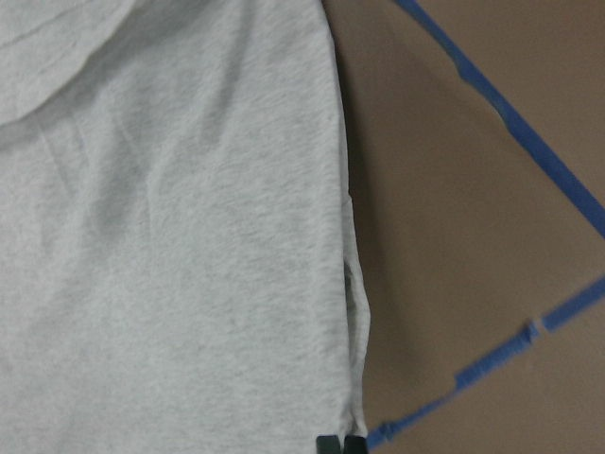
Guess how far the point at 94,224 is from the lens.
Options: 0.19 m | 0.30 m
0.30 m
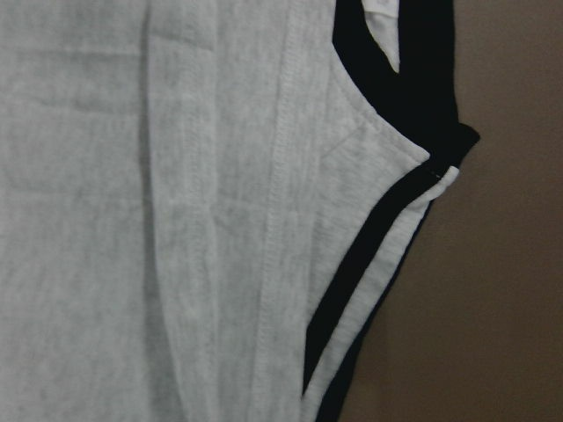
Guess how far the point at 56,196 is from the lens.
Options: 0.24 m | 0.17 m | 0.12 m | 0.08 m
0.17 m
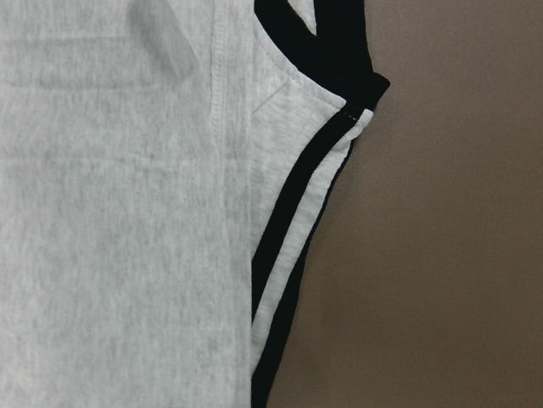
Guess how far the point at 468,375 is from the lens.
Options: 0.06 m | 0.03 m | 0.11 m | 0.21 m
0.21 m
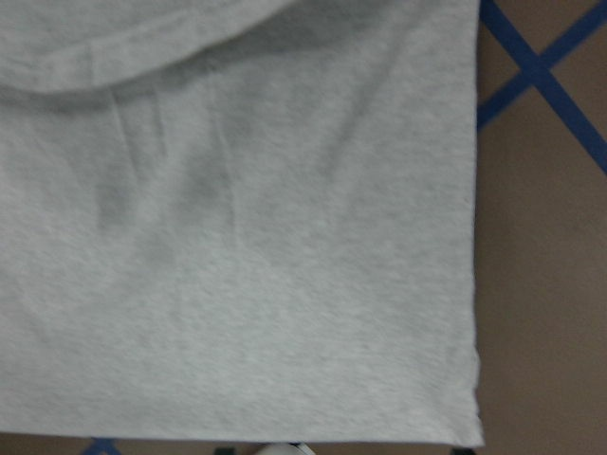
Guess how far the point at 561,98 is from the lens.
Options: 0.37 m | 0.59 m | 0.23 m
0.23 m
